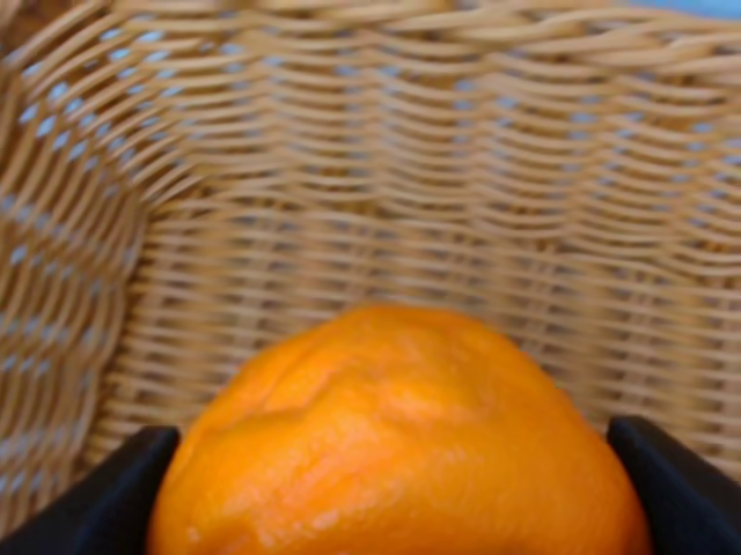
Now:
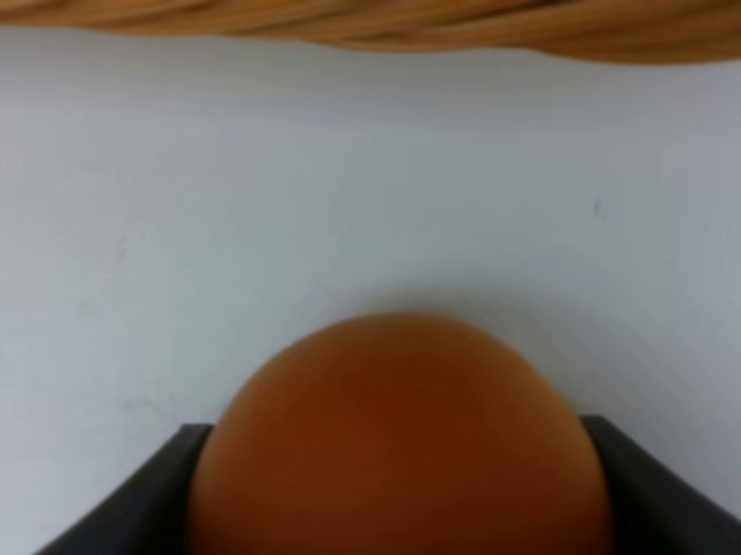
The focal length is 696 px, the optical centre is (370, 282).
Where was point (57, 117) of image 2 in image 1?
out of view
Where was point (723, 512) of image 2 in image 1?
on the gripper
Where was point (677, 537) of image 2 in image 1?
on the gripper
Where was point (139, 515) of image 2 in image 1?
on the gripper
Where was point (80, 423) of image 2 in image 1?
out of view
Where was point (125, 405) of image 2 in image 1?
out of view
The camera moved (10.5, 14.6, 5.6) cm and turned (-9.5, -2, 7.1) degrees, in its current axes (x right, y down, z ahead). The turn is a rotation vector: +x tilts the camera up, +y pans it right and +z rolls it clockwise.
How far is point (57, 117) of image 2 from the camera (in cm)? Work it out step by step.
In image 1: out of view, so can't triangulate
Depth ≈ 14.7 cm
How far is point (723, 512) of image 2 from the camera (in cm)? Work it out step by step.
In image 1: it moves with the camera, so can't triangulate
Depth ≈ 9.8 cm
